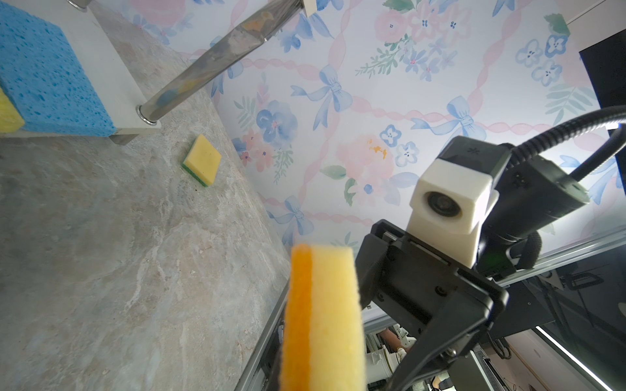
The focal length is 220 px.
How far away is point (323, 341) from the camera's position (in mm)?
60

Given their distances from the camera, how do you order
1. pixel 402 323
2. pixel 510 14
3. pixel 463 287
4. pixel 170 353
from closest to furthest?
1. pixel 463 287
2. pixel 402 323
3. pixel 170 353
4. pixel 510 14

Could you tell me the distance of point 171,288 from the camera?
0.325 metres

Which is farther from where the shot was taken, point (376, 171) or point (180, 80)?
point (376, 171)

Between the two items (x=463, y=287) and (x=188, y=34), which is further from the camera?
(x=188, y=34)

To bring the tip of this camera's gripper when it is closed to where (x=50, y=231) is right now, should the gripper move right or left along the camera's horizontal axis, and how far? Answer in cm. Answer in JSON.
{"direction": "left", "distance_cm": 27.1}

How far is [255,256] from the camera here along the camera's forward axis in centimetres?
55.8

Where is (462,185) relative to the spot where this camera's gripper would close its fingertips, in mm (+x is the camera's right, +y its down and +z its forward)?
(84, -58, 23)

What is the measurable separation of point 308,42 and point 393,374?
81.2cm

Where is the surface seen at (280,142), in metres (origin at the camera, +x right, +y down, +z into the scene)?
(-0.095, -0.190, 0.763)

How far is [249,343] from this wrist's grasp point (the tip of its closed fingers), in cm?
39.7

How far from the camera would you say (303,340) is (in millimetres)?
61

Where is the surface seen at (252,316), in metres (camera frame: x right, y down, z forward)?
(-0.116, 0.224, 0.456)

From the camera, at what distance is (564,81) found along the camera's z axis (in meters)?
0.580

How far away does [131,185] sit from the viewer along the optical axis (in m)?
0.334

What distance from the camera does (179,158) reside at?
45.7cm

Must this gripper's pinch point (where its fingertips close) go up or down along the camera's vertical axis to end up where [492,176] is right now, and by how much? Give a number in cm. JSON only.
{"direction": "up", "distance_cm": 6.3}

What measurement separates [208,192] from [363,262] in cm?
42.8

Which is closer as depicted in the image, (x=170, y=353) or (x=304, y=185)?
(x=170, y=353)

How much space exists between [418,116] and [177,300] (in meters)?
0.733

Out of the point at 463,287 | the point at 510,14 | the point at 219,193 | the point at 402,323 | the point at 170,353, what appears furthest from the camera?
the point at 510,14

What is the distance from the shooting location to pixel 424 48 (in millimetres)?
638

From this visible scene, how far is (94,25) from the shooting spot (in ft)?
1.025

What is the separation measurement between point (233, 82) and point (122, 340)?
2.449 feet

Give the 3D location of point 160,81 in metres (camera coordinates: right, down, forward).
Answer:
(-0.340, -0.258, 0.505)

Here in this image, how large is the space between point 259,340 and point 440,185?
1.492 feet

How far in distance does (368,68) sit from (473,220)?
0.686m
